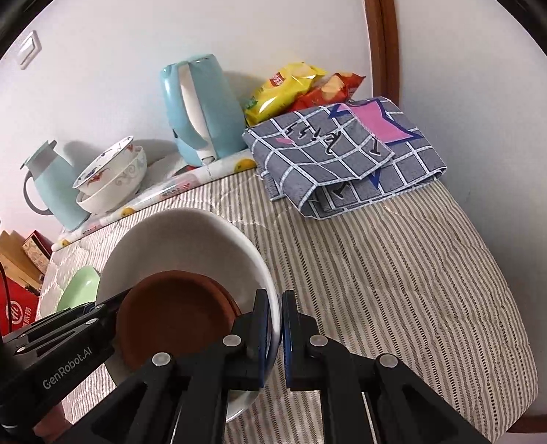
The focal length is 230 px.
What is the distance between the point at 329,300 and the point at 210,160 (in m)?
0.297

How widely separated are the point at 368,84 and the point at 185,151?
1.555ft

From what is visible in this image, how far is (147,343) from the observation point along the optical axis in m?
0.099

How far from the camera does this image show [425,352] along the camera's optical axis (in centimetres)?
15.3

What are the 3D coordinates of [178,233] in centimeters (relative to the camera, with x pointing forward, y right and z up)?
(13.0, -5.8, -0.6)

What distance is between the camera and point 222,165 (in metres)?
0.358

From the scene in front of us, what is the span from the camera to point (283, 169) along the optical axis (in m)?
0.264

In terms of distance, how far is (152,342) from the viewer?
0.333ft

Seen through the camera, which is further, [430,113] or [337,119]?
[430,113]

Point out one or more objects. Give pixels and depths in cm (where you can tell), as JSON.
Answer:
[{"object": "light blue kettle", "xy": [200, 109], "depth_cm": 32.4}, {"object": "large white bowl", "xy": [182, 237], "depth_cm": 13.1}, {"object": "blue jug", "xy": [50, 187]}, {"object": "folded checked cloth", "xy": [344, 150], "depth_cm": 30.1}]

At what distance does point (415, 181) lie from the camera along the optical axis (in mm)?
266

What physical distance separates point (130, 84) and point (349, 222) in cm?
52.7

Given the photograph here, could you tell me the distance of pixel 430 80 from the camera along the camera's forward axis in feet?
1.019

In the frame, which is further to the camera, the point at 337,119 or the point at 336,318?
the point at 337,119

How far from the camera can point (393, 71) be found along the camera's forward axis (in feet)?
1.312

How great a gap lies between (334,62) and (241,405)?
0.600 meters

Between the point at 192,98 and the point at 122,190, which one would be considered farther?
the point at 122,190

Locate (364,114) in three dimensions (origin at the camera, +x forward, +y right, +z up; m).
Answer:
(0.305, 0.140, 0.170)
